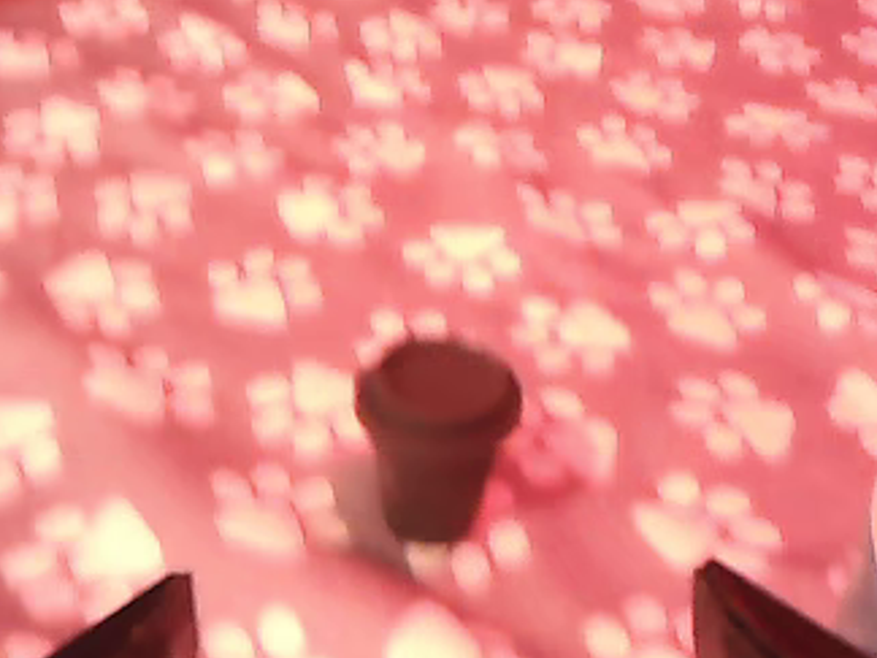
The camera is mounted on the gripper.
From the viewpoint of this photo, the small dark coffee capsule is 9.8 inches away.
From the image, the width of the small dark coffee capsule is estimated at 1.1 inches.
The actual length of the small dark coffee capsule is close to 1.8 inches.
